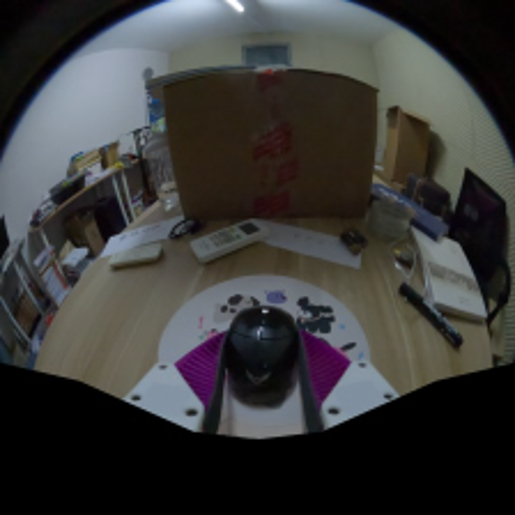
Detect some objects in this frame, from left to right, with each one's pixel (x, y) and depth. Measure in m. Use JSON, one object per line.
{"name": "white remote control", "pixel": [145, 254], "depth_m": 0.326}
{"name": "clear plastic bottle", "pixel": [157, 152], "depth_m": 0.405}
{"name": "white paper sheet", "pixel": [159, 231], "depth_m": 0.418}
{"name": "small black object", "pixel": [189, 226], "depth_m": 0.392}
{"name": "white remote control", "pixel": [217, 244], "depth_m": 0.329}
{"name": "white paper sheet", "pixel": [281, 235], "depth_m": 0.370}
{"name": "large cardboard box", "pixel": [288, 141], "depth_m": 0.319}
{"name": "small black object", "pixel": [352, 240], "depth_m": 0.326}

